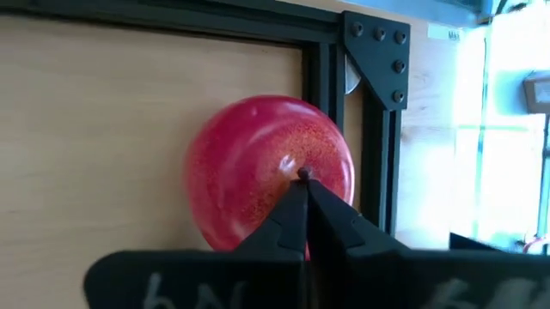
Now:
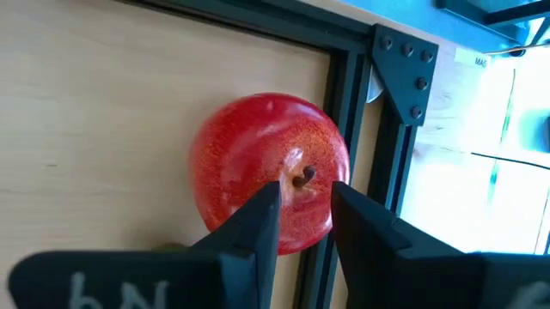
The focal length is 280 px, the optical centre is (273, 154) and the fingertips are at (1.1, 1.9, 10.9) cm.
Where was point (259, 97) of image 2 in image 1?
[241, 104]
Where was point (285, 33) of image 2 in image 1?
[250, 33]
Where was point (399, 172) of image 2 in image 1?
[389, 158]
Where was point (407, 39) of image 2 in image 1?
[378, 23]
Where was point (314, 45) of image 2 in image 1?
[282, 42]
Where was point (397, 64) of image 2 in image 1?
[371, 50]
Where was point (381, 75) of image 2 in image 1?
[356, 63]
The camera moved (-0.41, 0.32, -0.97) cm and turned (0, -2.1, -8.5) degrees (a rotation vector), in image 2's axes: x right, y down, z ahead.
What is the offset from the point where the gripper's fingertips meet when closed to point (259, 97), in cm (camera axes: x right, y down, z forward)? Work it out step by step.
In image 1: (241, 104)
Lens distortion: small
With the camera's turn undone = (241, 104) rotated by (0, 2.1, 8.5) degrees = (259, 101)
Disparity in y = 101 - 97 = 4 px, too small to triangulate
Estimated depth ≈ 12.7 cm
Right of the camera = (x - centre x) * depth / focal length = (259 - 273) * 12.7 / 280 = -0.6 cm
Down from the camera = (y - centre y) * depth / focal length = (97 - 154) * 12.7 / 280 = -2.6 cm
From the fingertips = (right, down, depth) - fingertips = (-0.6, -2.6, 12.7) - (1.1, 1.9, 10.9) = (-1.7, -4.5, 1.8) cm
If I closed now, would that point be between the fingertips? no
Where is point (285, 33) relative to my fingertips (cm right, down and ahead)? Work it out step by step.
In image 1: (250, 33)
Lens distortion: small
With the camera's turn undone = (250, 33) rotated by (0, 2.1, 8.5) degrees = (278, 32)
Disparity in x = 278 - 285 = -7 px, too small to triangulate
Estimated depth ≈ 15.9 cm
Right of the camera = (x - centre x) * depth / focal length = (285 - 273) * 15.9 / 280 = 0.7 cm
Down from the camera = (y - centre y) * depth / focal length = (33 - 154) * 15.9 / 280 = -6.9 cm
From the fingertips = (right, down, depth) - fingertips = (0.7, -6.9, 15.9) - (1.1, 1.9, 10.9) = (-0.4, -8.8, 5.0) cm
If I closed now, would that point be between the fingertips? no
